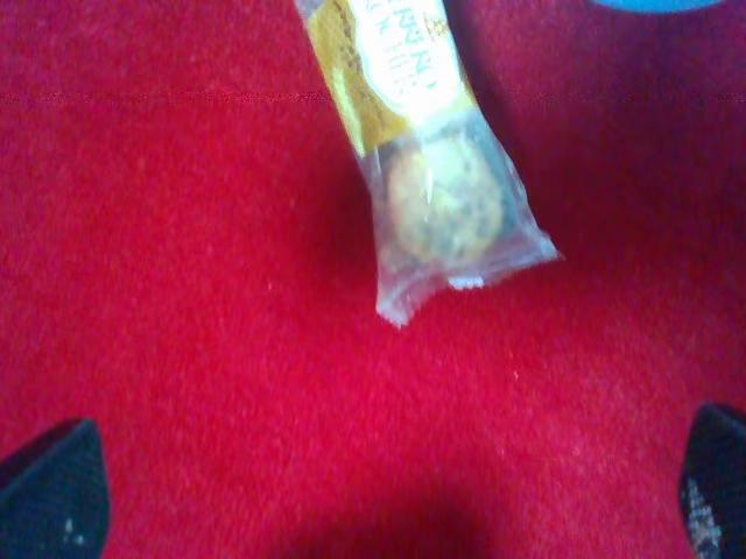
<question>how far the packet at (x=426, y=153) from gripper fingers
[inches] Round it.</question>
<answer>~3in</answer>
